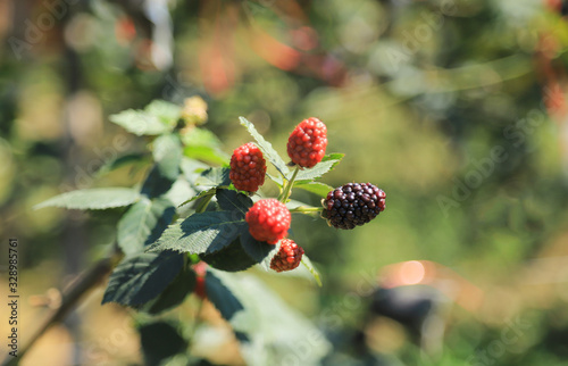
- Work out how far the dark ripe blackberry located at column 353, row 205 is from the berry stem located at column 289, row 186. Report lengths in inches. A rough figure will do. Spell it out.
- one inch
- What's the distance from my viewpoint to the dark ripe blackberry located at column 353, row 205, in inches? A rough figure will do. Spell it out.
- ten inches
- what is distance of the berry stem located at column 289, row 186 to the camera
Report lengths in inches. A rough figure will do. Spell it out.
- eleven inches
- i need the depth for the point at column 215, row 287
Report lengths in inches. A rough figure will do. Spell it out.
- thirteen inches
- Which would the camera see as farther away: the point at column 184, row 130 or the point at column 236, row 214?
- the point at column 184, row 130
- Checking: how far is the point at column 184, row 130 from the point at column 236, row 214, in inches? A rough figure will do. Spell it out.
- four inches
- How far into the scene is the point at column 255, row 217, counting from the camera, in inches? A rough figure will do. Spell it out.
- ten inches
